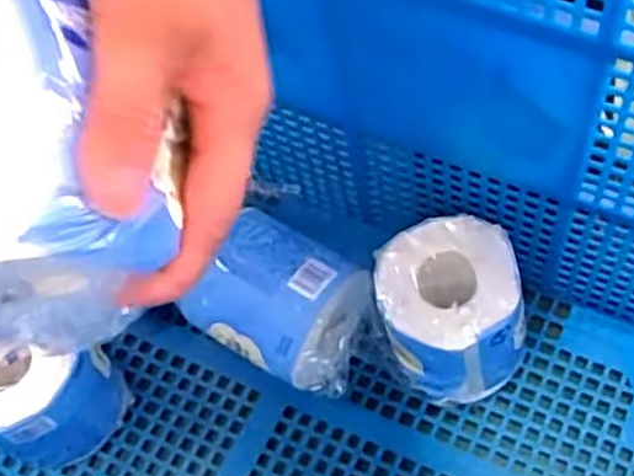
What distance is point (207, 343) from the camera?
0.71 m

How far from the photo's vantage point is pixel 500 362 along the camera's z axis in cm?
62.1

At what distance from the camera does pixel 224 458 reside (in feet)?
2.18

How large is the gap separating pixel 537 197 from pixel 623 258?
80 mm

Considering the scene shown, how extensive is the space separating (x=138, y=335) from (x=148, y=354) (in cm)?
2.0

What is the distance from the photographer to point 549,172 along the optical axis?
0.54 m

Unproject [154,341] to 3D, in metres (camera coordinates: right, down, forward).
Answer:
(-0.133, 0.088, 0.719)

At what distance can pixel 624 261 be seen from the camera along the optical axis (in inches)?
23.14

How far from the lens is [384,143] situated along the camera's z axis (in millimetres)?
611

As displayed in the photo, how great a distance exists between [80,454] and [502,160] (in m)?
0.40

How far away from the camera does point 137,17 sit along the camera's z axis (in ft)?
0.81

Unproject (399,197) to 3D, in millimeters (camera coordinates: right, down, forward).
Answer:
(68, -32, 671)

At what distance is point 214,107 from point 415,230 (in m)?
0.36

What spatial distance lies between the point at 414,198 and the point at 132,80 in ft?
1.43

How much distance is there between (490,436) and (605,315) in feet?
0.45

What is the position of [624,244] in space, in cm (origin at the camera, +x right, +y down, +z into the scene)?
(21.6, 0.5, 56.9)

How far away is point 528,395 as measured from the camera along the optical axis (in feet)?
2.14

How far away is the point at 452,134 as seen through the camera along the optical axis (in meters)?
0.56
